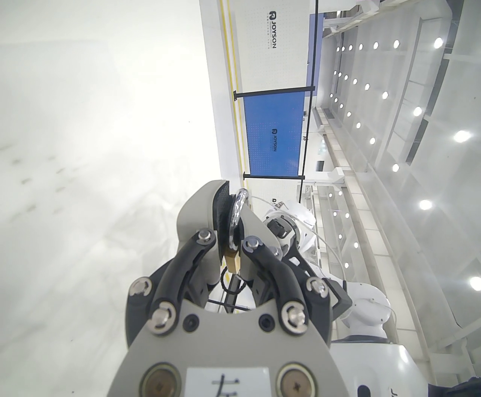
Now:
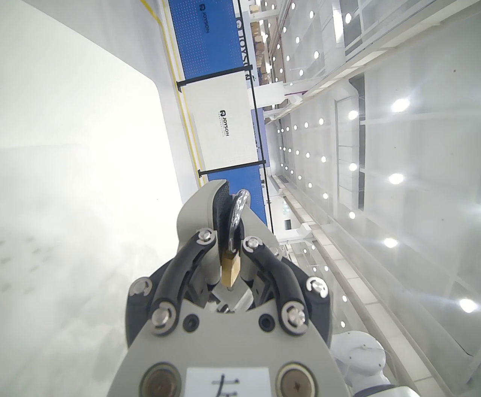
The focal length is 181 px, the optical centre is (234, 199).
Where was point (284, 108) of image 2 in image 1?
[352, 18]
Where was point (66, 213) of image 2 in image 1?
[91, 130]
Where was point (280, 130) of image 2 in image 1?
[340, 48]
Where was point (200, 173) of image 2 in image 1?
[235, 95]
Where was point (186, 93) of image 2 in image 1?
out of view
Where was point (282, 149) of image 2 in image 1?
[337, 74]
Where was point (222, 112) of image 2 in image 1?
[272, 13]
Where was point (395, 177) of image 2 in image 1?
[461, 134]
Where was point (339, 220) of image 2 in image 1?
[378, 171]
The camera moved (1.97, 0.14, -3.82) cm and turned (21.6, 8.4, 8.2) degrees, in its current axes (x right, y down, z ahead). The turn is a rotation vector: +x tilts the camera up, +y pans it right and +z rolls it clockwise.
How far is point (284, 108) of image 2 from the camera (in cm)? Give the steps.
Match in image 1: (352, 18)
Lens distortion: too large to triangulate
Estimated depth: about 624.6 cm
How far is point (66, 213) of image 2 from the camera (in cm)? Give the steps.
Match in image 1: (91, 130)
Lens distortion: too large to triangulate
Estimated depth: about 21.9 cm
